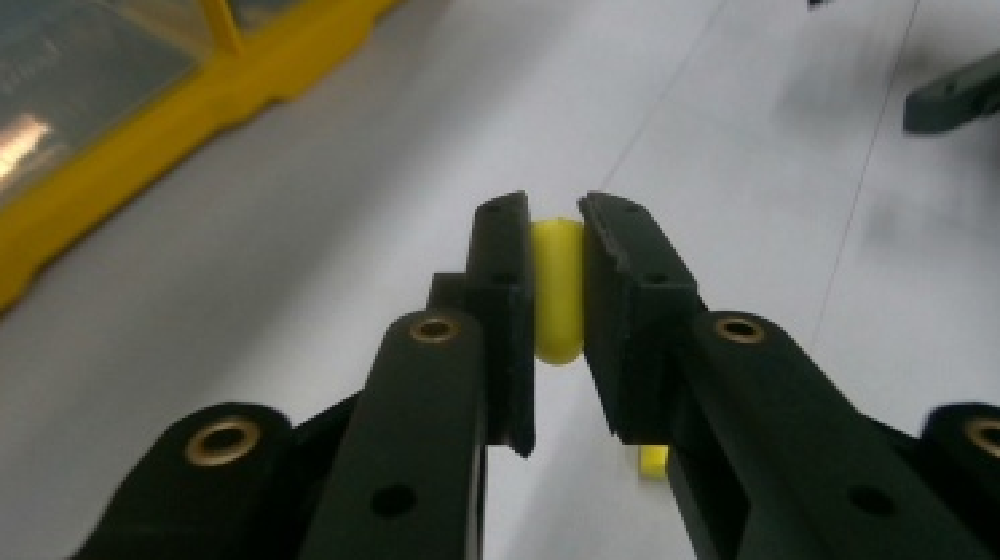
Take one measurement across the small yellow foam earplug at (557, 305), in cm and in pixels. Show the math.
True size: about 2.4 cm
Endpoints: (557, 221), (557, 363)
Size in pixels = 363 - 221 = 142 px
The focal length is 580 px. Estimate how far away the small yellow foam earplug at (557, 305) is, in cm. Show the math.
Distance = focal length * true size / size in pixels = 580 * 2.4 / 142 = 9.8 cm
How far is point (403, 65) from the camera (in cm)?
26.1
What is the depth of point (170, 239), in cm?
20.0
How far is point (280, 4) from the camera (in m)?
0.23
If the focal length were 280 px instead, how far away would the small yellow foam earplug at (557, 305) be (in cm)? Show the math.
Distance = focal length * true size / size in pixels = 280 * 2.4 / 142 = 4.7 cm
